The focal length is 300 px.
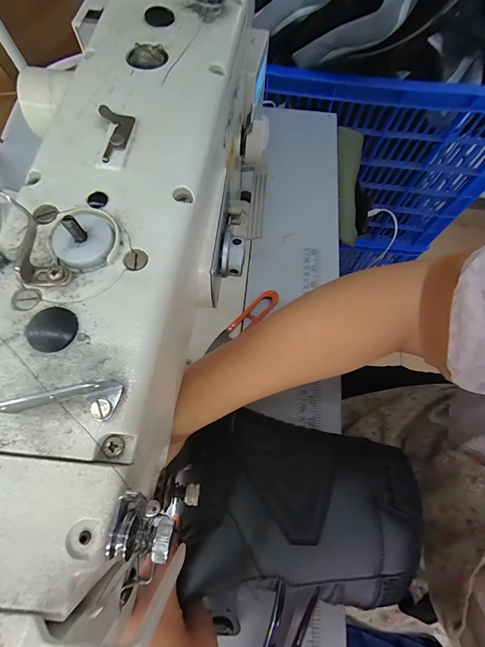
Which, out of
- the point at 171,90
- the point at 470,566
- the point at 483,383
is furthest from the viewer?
the point at 470,566

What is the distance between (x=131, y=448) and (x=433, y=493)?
365 mm

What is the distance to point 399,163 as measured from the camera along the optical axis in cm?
61.6

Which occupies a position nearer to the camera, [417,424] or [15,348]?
[15,348]

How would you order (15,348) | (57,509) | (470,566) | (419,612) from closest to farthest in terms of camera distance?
(57,509), (15,348), (470,566), (419,612)

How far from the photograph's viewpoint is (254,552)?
0.231 metres

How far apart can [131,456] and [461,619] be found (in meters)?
0.285

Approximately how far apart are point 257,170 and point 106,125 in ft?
0.778

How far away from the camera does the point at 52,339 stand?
5.10 inches

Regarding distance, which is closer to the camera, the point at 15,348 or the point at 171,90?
the point at 15,348

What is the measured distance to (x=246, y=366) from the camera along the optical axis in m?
0.232

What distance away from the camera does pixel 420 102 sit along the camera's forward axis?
1.604 ft

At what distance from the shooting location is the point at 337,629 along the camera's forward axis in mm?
281

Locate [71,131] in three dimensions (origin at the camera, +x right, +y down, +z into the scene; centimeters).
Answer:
(-10.1, -11.4, 17.5)

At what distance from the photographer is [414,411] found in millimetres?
461

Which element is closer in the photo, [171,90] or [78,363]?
[78,363]

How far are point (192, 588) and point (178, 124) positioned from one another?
1.036 ft

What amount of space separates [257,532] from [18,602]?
0.566 feet

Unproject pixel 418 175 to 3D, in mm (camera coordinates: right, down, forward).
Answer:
(384, -324, 645)

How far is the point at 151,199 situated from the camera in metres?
0.158

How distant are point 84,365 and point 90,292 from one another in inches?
1.38

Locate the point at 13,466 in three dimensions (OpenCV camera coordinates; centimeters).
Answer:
(-8.7, 5.4, 11.2)

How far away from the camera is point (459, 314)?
7.50 inches
